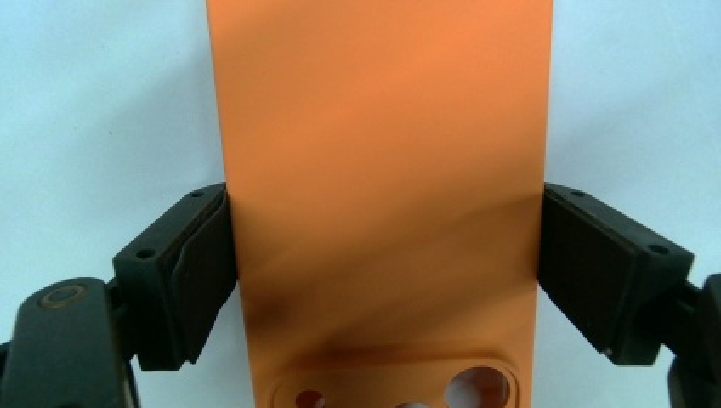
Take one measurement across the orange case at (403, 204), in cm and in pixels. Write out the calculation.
Real size ≈ 6.8 cm
Endpoints: (232, 204), (539, 204)
Size in the image = 539 - 232 = 307 px
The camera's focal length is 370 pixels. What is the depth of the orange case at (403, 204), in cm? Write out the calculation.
Depth = focal length * real size / size in the image = 370 * 6.8 / 307 = 8.2 cm
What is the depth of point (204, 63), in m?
0.091
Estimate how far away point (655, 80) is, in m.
0.097
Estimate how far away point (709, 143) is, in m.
0.101
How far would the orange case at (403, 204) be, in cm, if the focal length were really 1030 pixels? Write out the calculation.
Depth = focal length * real size / size in the image = 1030 * 6.8 / 307 = 22.8 cm
